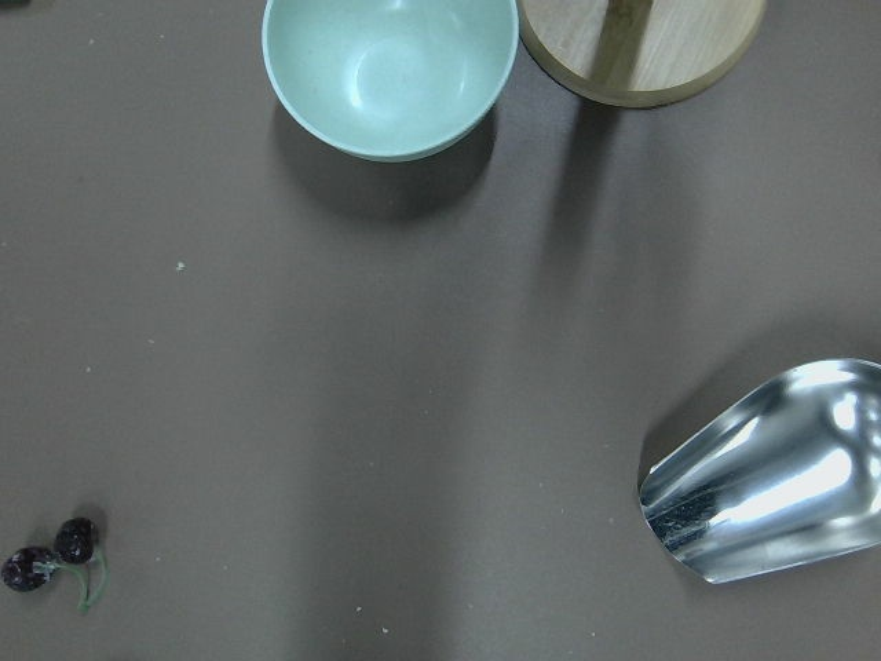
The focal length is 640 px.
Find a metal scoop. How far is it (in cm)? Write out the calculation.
Pixel: (772, 489)
Endpoints: (750, 392), (791, 567)
Apparent size = √((791 - 750)² + (567 - 392)²) = 180 px
Actual size ≈ 9.7 cm
Depth = focal length × actual size / apparent size = 640 × 9.7 / 180 = 34.5 cm
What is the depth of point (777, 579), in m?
0.36
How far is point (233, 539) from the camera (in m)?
0.38
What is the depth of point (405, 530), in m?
0.37
